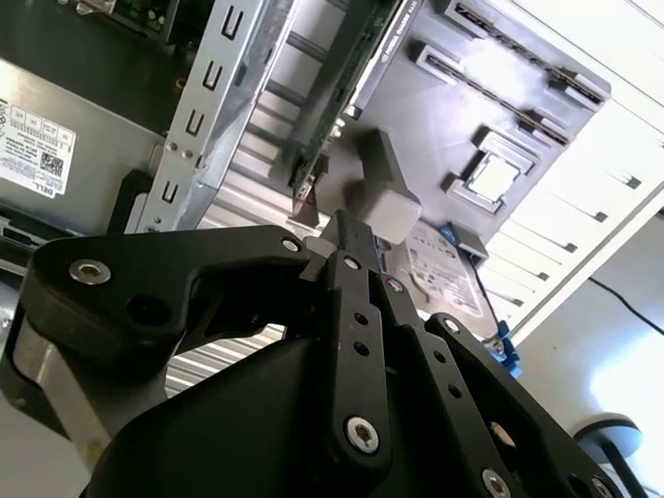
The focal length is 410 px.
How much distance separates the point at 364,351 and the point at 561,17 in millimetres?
337

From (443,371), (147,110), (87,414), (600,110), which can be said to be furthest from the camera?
(600,110)

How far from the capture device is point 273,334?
1.570ft

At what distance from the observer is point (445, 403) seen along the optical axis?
7.7 centimetres

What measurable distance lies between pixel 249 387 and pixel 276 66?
30.7 cm

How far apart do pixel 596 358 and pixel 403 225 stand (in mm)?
1756

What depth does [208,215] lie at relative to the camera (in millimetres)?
394

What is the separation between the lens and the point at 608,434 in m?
1.857

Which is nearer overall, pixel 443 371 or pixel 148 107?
pixel 443 371

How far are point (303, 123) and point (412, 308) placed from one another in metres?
0.263

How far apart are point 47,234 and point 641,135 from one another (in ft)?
1.479

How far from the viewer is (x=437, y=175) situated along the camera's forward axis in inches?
14.33

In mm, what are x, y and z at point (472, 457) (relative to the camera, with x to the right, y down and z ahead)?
(23, 34, 66)

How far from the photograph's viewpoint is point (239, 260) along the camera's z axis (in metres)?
0.098

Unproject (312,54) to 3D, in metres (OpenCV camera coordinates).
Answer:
(-0.014, -0.152, 0.321)

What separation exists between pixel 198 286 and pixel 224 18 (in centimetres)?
12.0

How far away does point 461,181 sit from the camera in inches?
14.08

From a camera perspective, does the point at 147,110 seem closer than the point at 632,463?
Yes

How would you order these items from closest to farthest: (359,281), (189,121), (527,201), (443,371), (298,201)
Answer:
(443,371) → (359,281) → (189,121) → (298,201) → (527,201)

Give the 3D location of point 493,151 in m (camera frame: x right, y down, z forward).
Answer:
(0.137, -0.081, 0.344)

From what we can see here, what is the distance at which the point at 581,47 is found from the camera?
1.030ft

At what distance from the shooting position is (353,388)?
69 mm
